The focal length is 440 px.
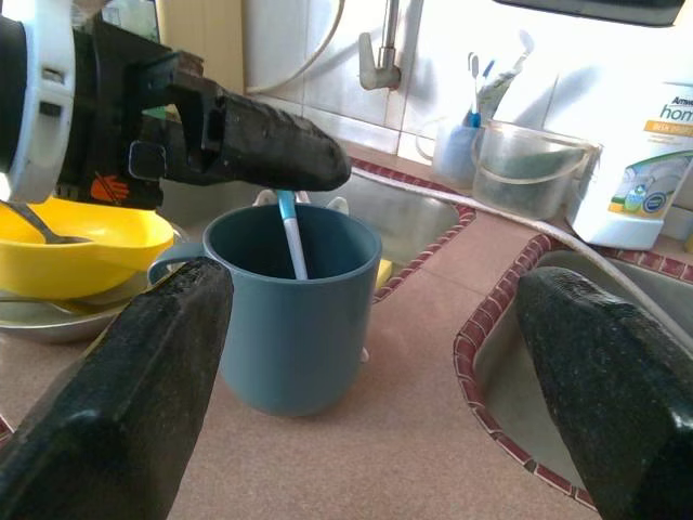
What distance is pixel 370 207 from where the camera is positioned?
62.1 cm

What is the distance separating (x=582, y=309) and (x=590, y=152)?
1.463 ft

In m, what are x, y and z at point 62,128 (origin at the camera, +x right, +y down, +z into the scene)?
(-0.079, -0.035, 0.121)

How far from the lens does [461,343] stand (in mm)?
304

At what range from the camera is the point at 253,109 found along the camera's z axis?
14.5 centimetres

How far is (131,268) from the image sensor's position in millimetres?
265

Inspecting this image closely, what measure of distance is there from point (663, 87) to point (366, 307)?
36.0cm

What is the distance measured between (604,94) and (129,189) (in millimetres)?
525

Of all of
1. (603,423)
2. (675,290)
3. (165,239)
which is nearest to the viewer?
(603,423)

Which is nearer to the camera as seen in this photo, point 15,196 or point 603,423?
point 603,423

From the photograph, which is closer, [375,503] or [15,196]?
[15,196]

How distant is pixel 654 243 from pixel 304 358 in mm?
428

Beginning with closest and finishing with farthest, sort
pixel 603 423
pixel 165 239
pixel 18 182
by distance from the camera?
pixel 603 423 → pixel 18 182 → pixel 165 239

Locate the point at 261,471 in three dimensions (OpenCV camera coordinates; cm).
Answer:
(-4.0, 10.2, 20.4)

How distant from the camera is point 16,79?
11.2 centimetres

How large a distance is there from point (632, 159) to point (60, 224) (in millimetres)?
492

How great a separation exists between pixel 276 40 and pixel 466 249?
512 millimetres

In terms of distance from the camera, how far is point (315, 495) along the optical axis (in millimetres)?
197

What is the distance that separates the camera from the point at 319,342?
19.4cm

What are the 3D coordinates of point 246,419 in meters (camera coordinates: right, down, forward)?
(-0.053, 0.087, 0.228)

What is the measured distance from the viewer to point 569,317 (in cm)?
7.8

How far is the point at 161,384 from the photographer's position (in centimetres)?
6.0

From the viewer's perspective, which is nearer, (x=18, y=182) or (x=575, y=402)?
(x=575, y=402)
